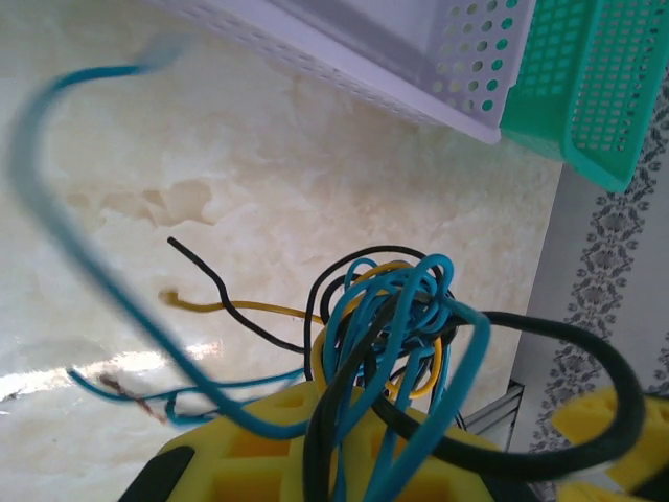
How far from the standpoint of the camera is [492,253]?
20.68 inches

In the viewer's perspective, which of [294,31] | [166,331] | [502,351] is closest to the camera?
[294,31]

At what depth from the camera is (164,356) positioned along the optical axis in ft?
0.821

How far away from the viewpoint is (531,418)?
72.7cm

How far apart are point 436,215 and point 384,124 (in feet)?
0.409

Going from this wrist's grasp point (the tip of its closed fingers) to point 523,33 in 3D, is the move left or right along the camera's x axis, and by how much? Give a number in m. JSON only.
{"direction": "right", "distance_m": 0.138}

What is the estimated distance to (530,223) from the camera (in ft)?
1.921

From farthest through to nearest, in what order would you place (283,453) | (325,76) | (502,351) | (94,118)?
(502,351), (325,76), (94,118), (283,453)

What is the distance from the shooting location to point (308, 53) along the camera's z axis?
0.175m

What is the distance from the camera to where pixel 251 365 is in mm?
299

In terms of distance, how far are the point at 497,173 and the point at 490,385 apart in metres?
0.336

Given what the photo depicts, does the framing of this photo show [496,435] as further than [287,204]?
Yes

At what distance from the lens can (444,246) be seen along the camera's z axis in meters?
0.442

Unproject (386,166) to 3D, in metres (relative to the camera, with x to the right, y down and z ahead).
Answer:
(0.049, -0.074, 0.347)

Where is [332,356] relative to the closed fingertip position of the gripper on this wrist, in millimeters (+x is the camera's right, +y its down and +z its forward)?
(0, -10, 6)

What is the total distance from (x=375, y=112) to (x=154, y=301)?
0.214 metres

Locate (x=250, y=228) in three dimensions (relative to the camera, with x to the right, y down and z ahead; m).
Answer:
(-0.051, -0.017, 0.271)

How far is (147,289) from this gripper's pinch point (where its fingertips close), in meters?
0.174

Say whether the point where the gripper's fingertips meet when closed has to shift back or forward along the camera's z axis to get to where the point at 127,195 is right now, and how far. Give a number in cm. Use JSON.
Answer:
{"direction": "forward", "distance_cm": 12.1}

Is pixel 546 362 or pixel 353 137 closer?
pixel 353 137

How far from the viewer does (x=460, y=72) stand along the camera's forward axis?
0.320 meters

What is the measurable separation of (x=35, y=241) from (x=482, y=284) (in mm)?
475

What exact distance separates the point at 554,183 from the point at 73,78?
24.63 inches

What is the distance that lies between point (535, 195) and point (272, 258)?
0.448 m

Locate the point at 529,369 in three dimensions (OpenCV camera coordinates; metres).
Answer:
(0.360, 0.206, 0.729)

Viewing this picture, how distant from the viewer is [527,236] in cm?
59.1

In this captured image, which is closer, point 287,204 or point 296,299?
point 287,204
